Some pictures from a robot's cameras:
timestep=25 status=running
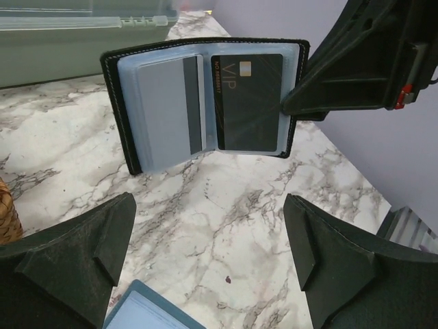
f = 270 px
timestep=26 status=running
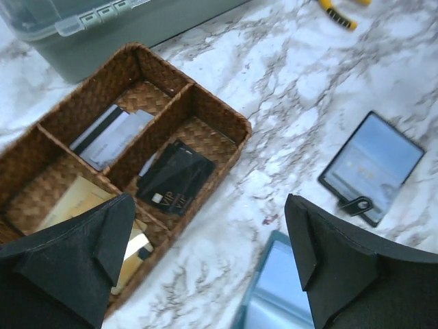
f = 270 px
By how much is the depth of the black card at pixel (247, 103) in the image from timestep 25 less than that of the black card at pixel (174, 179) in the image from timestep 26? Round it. 14 centimeters.
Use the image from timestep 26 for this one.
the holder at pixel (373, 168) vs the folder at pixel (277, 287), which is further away The holder.
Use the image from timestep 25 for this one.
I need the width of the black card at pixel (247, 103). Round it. 5 centimeters.
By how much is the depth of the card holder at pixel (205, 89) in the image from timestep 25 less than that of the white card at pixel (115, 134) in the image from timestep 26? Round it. 15 centimeters.
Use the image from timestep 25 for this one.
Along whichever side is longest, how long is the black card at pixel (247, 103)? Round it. 8 centimeters.
